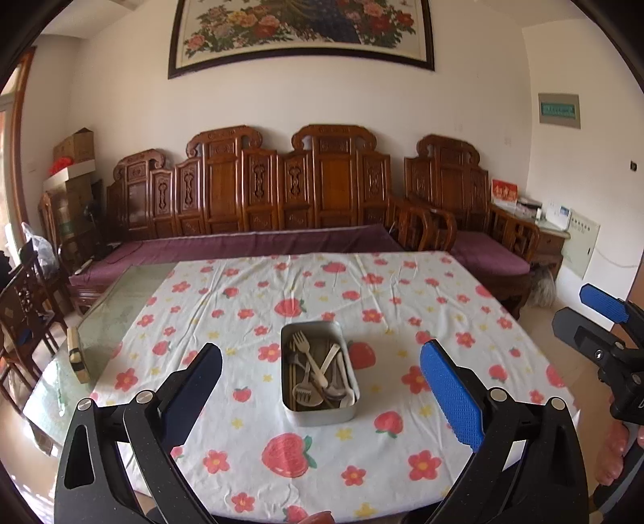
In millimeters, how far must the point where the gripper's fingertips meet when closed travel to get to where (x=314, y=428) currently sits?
304

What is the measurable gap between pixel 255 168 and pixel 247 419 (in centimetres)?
138.1

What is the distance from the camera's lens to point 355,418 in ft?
1.18

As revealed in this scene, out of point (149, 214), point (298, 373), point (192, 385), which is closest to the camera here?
point (192, 385)

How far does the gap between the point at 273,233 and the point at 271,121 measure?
71.4 centimetres

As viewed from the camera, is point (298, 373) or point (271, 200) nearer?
point (298, 373)

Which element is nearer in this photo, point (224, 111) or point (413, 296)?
point (413, 296)

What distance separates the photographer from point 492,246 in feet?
4.07

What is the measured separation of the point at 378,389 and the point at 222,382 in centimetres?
29.6

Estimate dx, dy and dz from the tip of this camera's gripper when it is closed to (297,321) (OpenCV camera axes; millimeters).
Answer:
(-57, 78, 457)

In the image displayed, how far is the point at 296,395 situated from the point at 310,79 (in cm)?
161.6

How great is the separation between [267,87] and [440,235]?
1334 mm

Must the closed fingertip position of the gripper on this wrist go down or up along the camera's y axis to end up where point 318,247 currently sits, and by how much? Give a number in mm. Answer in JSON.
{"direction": "up", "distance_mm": 167}

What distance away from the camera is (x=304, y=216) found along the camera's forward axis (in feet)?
4.83

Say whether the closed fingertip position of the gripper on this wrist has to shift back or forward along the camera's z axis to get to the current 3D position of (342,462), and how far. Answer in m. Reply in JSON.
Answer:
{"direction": "forward", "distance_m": 0.161}

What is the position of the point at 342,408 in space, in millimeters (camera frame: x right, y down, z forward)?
(31, 198, 327)

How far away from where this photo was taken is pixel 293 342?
0.52 metres

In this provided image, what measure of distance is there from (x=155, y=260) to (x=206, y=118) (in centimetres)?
94.7

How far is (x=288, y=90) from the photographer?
47.64 inches

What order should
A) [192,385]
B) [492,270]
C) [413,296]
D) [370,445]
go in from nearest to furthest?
[192,385] → [370,445] → [413,296] → [492,270]

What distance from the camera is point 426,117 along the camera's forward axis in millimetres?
1306

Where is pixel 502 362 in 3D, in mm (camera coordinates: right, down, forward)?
(416, 202, 429)

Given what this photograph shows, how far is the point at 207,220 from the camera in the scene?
144.1 centimetres

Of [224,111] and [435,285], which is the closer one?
[435,285]

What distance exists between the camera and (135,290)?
2.250 ft

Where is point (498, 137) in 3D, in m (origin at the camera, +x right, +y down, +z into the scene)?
(1.366, -1.053, 1.327)

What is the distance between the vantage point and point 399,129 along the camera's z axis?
1.35 meters
